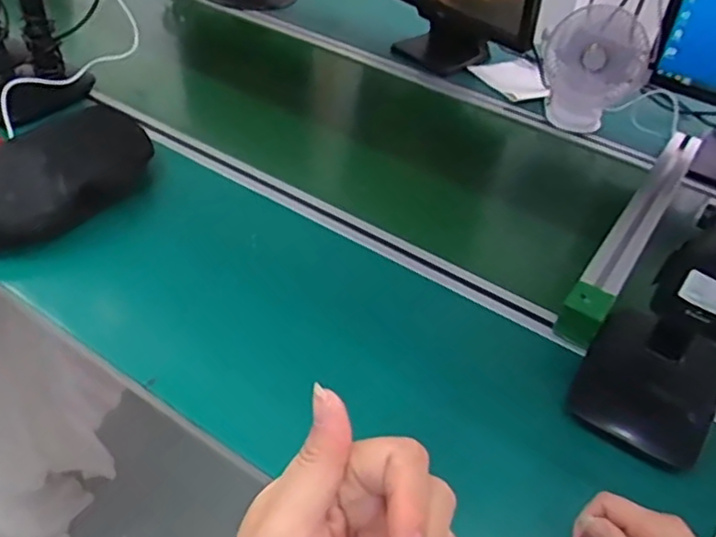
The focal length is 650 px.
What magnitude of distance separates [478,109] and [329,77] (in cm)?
38.2

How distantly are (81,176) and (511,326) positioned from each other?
51.4cm

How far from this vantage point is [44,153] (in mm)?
713

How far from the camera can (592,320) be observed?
2.098 feet

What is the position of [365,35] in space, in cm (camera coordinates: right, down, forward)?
(1.6, -51.9, 144.5)

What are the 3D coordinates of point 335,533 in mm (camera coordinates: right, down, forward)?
(-9, 108, 263)

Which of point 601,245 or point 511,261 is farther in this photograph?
point 511,261

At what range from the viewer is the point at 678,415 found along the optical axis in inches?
22.44

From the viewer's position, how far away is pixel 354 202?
1.080m

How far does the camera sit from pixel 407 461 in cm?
25.8

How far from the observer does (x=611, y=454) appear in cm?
55.9

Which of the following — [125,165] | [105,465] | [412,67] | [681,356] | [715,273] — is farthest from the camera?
[105,465]

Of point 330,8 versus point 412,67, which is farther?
point 330,8

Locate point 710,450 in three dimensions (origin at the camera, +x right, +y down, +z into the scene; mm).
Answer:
(300, 154, 550)

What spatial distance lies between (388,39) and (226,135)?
414 mm

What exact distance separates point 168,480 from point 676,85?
110.3 cm

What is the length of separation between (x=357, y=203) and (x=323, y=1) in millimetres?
644

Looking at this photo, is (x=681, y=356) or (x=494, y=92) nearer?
(x=681, y=356)

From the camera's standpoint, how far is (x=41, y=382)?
1119 millimetres

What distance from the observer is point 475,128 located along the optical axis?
1.163m

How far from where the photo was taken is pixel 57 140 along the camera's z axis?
0.721 m

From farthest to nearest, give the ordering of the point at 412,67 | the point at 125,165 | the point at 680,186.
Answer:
the point at 412,67
the point at 680,186
the point at 125,165

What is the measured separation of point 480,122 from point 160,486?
0.904m
